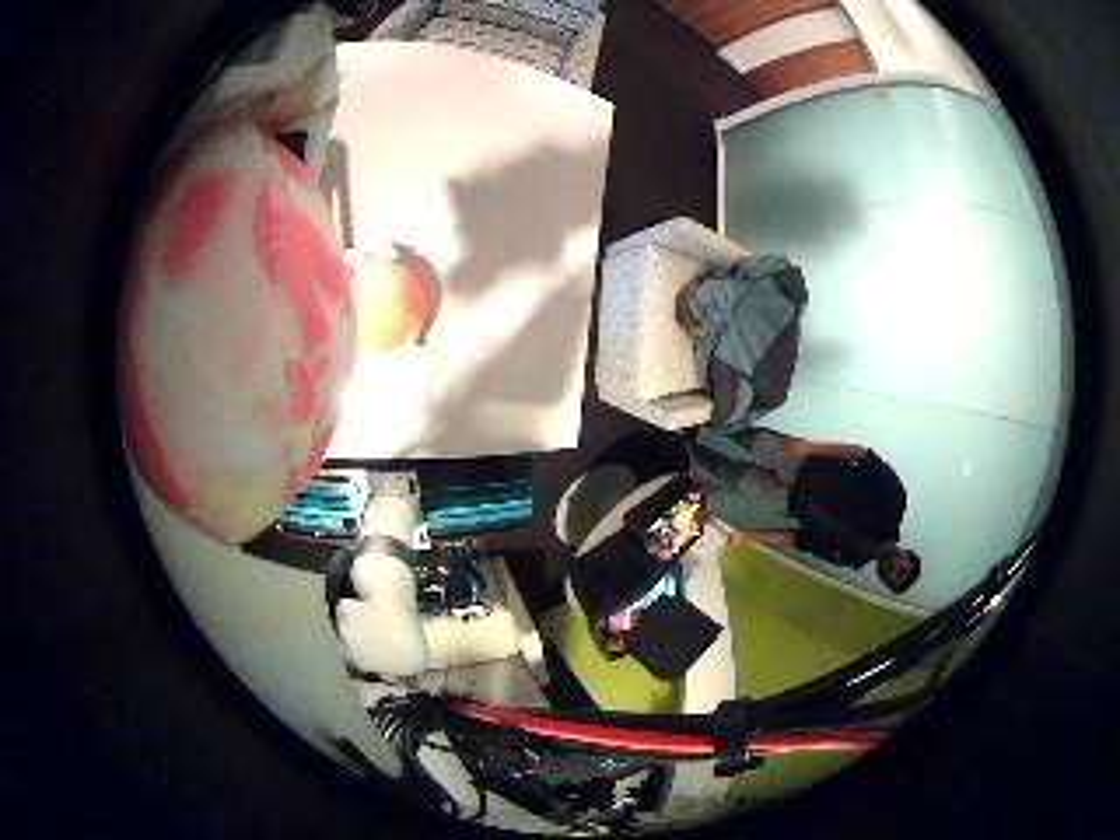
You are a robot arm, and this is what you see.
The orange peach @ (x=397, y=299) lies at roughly 26.2 cm from the camera.
